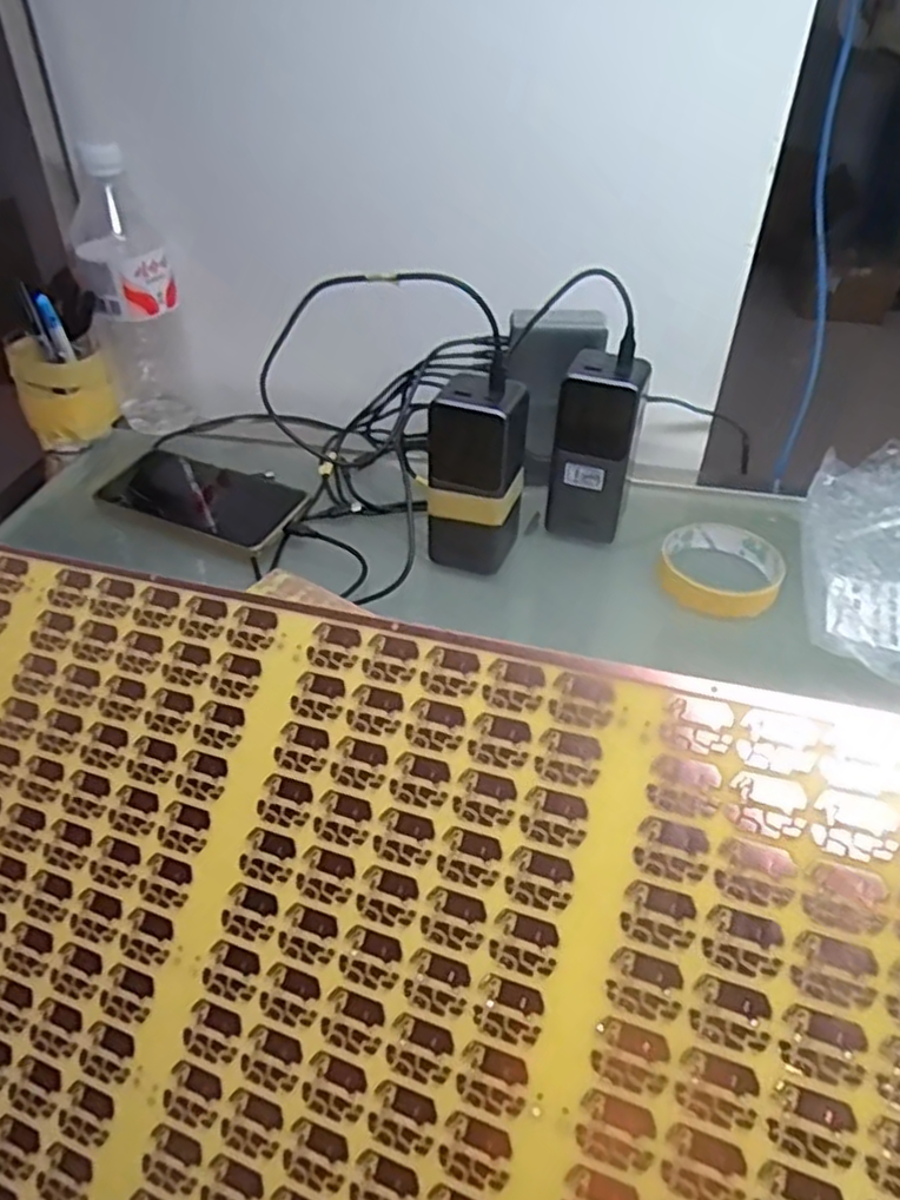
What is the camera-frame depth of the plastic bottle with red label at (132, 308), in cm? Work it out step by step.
Edges: (84, 145), (174, 430)
Actual span across the line of sight ≈ 25.0 cm
Span in the image = √((174 − 84)² + (430 − 145)²) = 299 px
Focal length ≈ 800 px
Distance = focal length × actual span / span in the image = 800 × 25.0 / 299 = 66.9 cm
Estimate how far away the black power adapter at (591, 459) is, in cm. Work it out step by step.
Edges: (611, 353), (572, 540)
Actual span across the line of sight ≈ 13.6 cm
Span in the image = √((611 − 572)² + (540 − 353)²) = 191 px
Distance = focal length × actual span / span in the image = 800 × 13.6 / 191 = 57.0 cm
